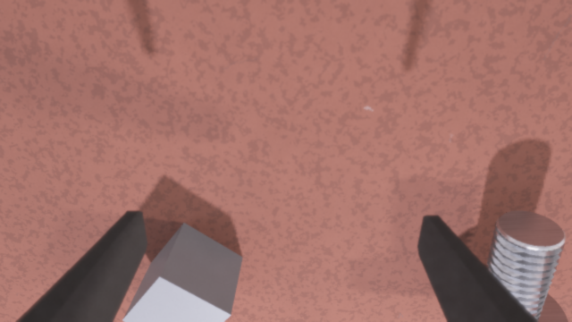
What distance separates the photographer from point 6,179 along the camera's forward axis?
0.477 feet

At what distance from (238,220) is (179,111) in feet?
0.16

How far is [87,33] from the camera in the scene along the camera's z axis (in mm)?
117

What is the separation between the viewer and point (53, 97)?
128mm

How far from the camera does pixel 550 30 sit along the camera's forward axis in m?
0.11

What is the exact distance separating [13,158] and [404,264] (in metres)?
0.16

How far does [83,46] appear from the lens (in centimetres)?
11.9

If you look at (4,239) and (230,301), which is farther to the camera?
(4,239)

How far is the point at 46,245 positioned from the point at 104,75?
0.09m

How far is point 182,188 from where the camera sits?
0.14 m

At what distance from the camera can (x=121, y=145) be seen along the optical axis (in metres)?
0.14

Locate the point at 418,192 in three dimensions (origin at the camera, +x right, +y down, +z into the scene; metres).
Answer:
(0.049, 0.012, 0.140)

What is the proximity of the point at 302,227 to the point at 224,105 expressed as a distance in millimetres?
58

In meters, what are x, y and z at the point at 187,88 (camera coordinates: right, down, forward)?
(-0.033, -0.024, 0.124)

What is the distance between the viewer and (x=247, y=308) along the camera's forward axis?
175mm

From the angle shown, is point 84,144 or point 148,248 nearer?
point 84,144

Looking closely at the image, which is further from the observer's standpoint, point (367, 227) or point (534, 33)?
point (367, 227)
